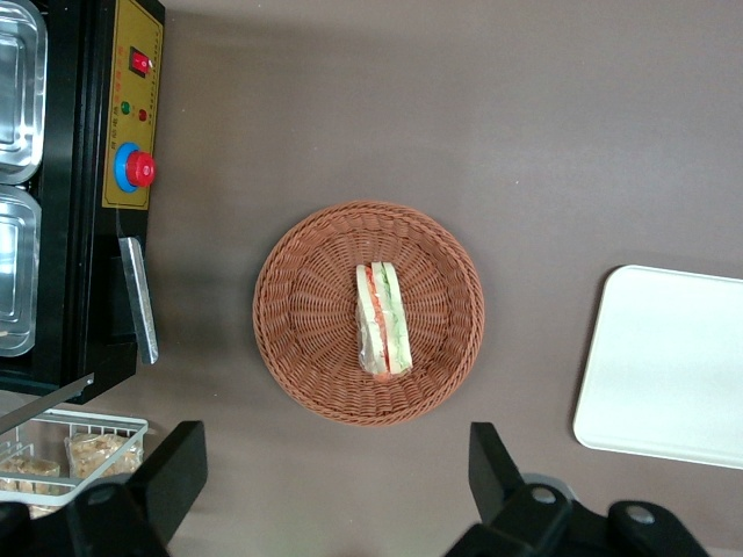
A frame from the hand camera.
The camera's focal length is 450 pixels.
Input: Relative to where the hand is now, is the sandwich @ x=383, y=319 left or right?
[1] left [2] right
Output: [2]
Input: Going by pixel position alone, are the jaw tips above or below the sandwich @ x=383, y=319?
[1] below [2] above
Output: [1]
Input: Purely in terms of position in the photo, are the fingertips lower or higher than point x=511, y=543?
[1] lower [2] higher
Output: [2]
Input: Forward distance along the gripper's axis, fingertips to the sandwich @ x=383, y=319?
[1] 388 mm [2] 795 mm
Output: [1]
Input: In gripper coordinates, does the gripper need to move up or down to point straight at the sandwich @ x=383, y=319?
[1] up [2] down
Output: [2]
